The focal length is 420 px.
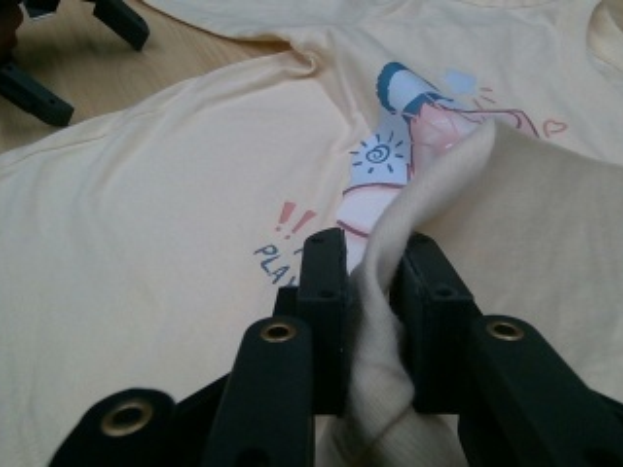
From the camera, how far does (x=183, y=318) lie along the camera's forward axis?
0.639 feet

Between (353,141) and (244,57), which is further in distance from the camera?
(244,57)

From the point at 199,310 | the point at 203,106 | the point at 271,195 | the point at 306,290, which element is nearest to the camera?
the point at 306,290

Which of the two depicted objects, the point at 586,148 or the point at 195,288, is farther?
the point at 586,148

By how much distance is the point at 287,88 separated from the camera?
0.962 ft

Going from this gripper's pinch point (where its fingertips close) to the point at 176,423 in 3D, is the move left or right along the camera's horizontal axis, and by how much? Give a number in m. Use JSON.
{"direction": "left", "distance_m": 0.032}

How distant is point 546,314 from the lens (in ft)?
0.581

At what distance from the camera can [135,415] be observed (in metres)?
0.061

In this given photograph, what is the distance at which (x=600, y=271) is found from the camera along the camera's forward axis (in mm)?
188

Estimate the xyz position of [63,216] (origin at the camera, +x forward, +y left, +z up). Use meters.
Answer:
(0.237, 0.136, 0.009)

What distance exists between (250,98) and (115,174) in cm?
10.0

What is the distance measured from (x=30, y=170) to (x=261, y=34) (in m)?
0.184

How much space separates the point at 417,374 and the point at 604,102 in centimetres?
27.8

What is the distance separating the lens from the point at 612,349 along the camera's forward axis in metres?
0.172

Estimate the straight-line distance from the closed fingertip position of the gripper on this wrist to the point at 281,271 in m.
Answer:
0.098

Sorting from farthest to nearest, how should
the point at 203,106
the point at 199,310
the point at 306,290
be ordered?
the point at 203,106 → the point at 199,310 → the point at 306,290

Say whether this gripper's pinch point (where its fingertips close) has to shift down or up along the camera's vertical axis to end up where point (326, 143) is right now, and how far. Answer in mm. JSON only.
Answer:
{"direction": "up", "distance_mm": 64}

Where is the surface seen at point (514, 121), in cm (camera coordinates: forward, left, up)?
(26.1, -12.9, 7.1)

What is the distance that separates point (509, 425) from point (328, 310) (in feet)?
0.114

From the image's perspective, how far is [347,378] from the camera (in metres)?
0.085

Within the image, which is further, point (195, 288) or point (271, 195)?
point (271, 195)

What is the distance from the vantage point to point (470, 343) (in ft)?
0.236

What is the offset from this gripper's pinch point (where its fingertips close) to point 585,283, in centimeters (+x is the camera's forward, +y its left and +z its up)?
(7.3, -11.0, -1.4)

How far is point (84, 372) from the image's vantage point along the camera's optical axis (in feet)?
0.601

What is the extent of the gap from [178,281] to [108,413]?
152 millimetres

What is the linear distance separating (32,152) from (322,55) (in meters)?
0.196

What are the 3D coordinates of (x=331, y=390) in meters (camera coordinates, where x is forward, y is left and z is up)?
(0.081, -0.004, -0.030)
